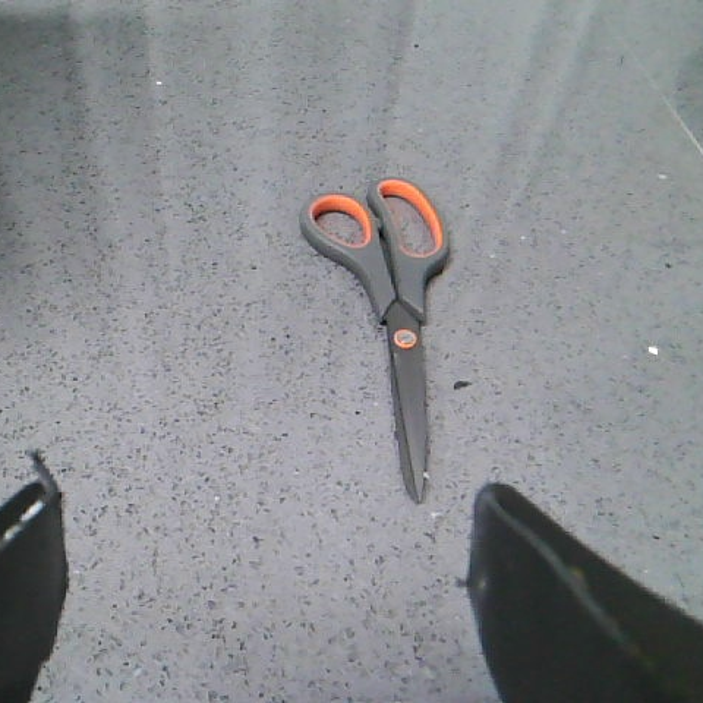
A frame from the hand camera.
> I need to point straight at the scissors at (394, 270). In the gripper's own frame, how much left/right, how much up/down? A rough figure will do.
You'd move 2 in to the right and 1 in down.
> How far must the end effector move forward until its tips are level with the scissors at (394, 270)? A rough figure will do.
10 in ahead.
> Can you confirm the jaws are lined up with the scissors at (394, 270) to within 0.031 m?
no
